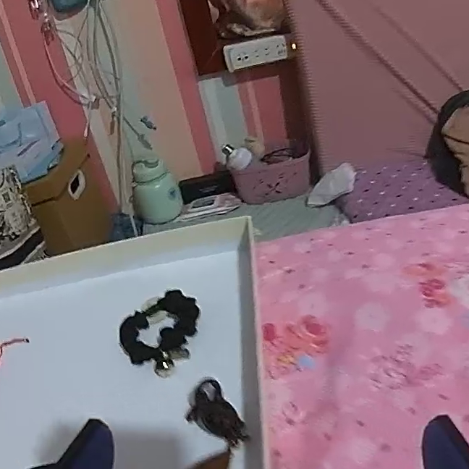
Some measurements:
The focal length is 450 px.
(1) Teleop here, how wide is the black scrunchie at (182, 307) so I can set the jaws?
Solution: approx. 63 millimetres
(2) What's the range from the camera to the black scrunchie at (182, 307)?
Solution: approx. 337 millimetres
(3) How long would a straight line from the pink headboard at (394, 29) to the white tray at (69, 303) be?
Solution: approx. 893 millimetres
